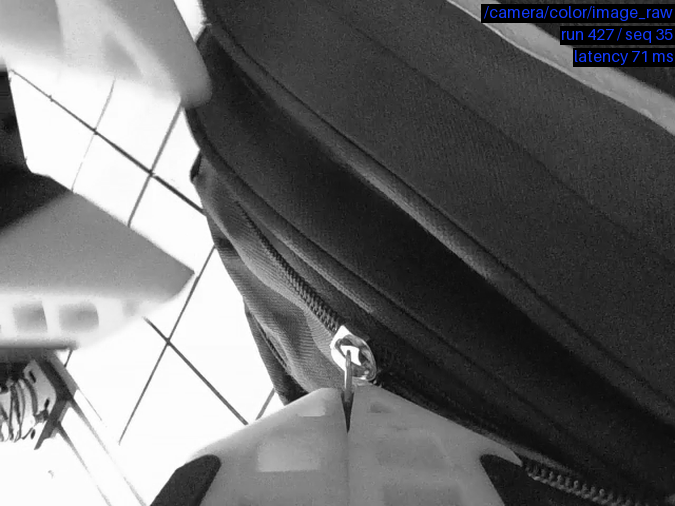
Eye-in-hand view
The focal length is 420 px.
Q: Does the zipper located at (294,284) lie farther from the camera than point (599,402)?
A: Yes.
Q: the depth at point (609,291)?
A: About 3.6 inches.
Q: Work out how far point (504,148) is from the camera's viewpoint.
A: About 4.2 inches.
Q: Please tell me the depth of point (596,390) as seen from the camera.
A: About 3.7 inches.
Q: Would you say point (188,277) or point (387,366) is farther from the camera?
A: Point (188,277).
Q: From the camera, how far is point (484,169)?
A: About 4.2 inches.
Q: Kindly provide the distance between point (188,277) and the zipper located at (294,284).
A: About 1.3 inches.
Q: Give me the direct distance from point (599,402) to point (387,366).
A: About 1.9 inches.
